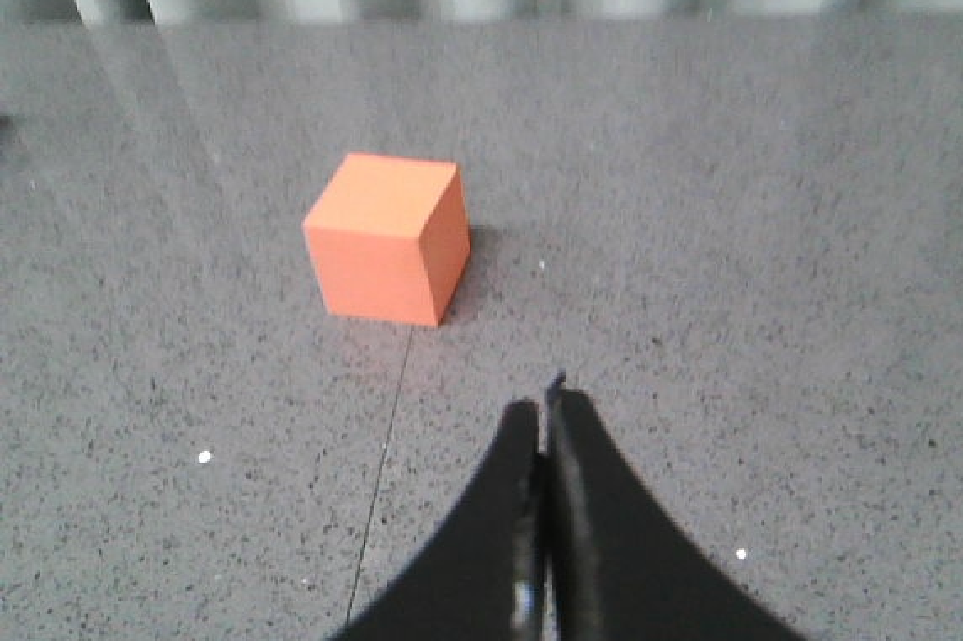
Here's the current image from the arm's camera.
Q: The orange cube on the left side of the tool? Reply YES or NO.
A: YES
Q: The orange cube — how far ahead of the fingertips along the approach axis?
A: 27.1 cm
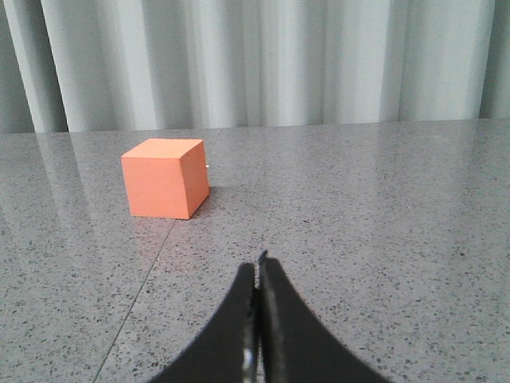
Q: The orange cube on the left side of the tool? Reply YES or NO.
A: YES
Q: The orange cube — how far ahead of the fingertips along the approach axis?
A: 24.3 cm
